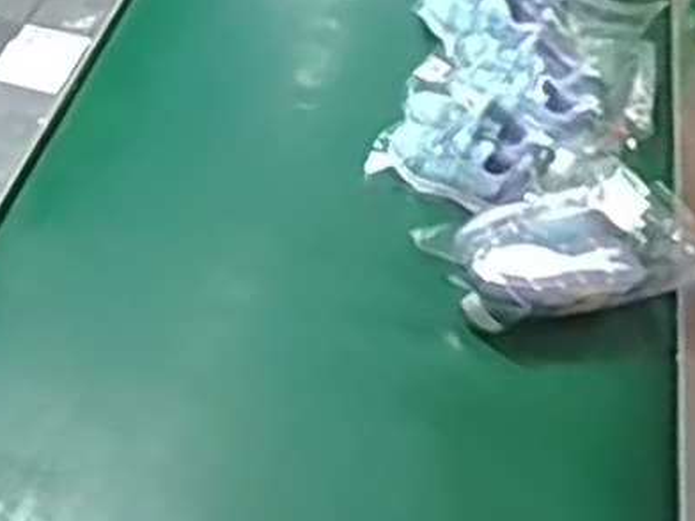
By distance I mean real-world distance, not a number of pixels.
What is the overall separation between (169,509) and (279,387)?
199 millimetres

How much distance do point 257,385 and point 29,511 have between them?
29.0cm

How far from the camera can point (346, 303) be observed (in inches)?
49.35

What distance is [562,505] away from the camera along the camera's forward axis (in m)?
1.105

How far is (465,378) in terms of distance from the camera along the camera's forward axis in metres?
1.200

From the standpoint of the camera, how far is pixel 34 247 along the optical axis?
1.229 metres

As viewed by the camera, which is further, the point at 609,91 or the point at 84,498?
the point at 609,91

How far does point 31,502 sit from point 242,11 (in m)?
0.905

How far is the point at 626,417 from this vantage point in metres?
1.165

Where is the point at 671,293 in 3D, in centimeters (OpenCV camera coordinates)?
(35.6, 4.0, 126.6)

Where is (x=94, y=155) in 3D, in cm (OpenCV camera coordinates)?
(-32.5, -13.7, 134.9)

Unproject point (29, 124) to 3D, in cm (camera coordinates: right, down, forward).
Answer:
(-41.6, -18.0, 136.2)

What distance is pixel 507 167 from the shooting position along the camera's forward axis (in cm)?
136.5

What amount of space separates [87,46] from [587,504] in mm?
902

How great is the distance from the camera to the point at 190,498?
3.384ft

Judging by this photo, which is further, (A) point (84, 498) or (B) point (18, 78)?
(B) point (18, 78)

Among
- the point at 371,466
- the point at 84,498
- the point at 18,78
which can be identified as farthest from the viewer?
the point at 18,78

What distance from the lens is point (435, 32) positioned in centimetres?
161.2

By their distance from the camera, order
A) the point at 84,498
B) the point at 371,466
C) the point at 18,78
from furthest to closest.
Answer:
the point at 18,78 → the point at 371,466 → the point at 84,498

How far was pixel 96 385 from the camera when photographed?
1113 millimetres

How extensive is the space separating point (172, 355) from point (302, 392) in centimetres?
15.0

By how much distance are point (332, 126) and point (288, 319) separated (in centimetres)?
33.9
